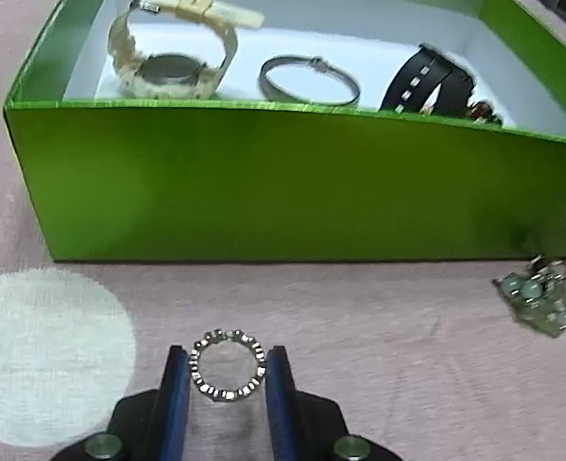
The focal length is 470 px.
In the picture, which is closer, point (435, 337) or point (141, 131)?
point (141, 131)

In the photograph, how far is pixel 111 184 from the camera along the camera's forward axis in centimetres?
13.6

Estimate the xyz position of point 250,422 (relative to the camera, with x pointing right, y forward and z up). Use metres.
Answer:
(-0.009, 0.139, -0.061)

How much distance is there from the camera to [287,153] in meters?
0.136

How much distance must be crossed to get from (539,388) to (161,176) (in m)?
0.168

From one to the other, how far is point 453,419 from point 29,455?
14.5 centimetres

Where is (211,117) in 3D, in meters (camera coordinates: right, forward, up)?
(-0.019, 0.122, 0.031)

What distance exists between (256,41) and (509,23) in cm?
18.2

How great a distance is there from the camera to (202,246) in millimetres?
166

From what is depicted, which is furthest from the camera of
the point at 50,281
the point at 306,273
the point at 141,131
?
the point at 306,273

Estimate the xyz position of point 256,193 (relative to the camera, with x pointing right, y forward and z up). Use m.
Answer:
(-0.008, 0.148, 0.012)

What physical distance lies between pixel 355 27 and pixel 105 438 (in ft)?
1.034

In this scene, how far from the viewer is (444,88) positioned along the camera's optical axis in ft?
0.604

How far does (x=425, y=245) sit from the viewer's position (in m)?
0.184

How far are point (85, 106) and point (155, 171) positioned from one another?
30 millimetres

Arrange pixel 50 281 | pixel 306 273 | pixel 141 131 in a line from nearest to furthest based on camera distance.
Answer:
pixel 141 131 → pixel 50 281 → pixel 306 273

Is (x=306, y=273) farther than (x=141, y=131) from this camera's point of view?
Yes

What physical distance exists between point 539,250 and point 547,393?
7.0 centimetres

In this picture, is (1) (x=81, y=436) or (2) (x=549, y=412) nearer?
(1) (x=81, y=436)

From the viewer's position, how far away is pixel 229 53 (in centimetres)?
21.0

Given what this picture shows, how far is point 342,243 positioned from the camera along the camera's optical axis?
17.6 cm

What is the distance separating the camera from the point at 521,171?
156mm

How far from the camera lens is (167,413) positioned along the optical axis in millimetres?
89
